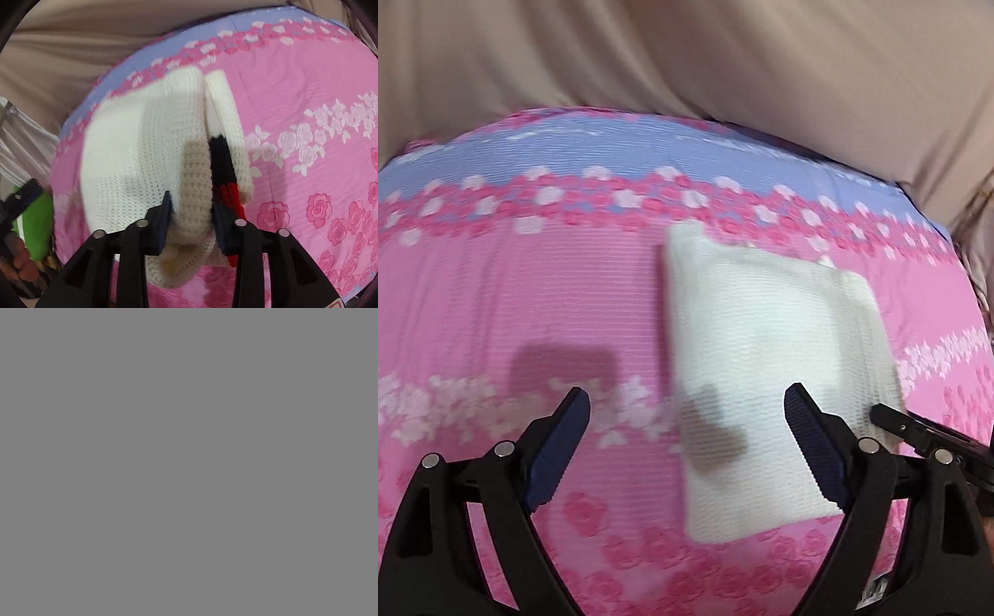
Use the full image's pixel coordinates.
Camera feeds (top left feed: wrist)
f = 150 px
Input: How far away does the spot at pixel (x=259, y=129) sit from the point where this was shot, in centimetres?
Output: The spot at pixel (x=259, y=129) sits about 16.1 cm away.
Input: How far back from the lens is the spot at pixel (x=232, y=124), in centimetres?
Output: About 14.4 cm.
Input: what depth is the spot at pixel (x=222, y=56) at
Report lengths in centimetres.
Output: Roughly 22.9 cm from the viewpoint.
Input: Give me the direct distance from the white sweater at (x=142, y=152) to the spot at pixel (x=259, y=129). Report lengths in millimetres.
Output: They're about 134 mm apart.
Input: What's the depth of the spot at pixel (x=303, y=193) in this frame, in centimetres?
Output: 11.8 cm or so.
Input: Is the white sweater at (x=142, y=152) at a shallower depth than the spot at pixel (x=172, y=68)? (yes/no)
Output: Yes
